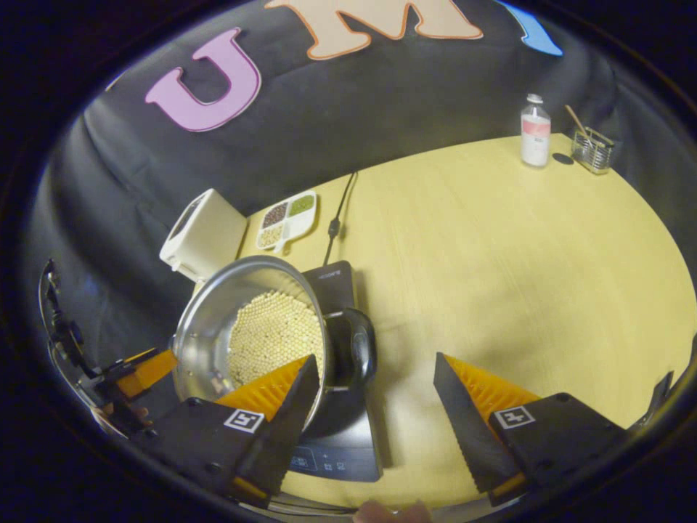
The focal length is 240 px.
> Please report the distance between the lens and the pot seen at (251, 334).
11.2 inches
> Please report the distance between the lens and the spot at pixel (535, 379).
6.1 inches
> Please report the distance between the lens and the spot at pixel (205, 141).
17.0 inches
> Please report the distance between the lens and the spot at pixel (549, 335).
6.9 inches
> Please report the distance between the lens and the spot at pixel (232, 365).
10.7 inches
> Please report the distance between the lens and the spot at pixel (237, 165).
20.2 inches
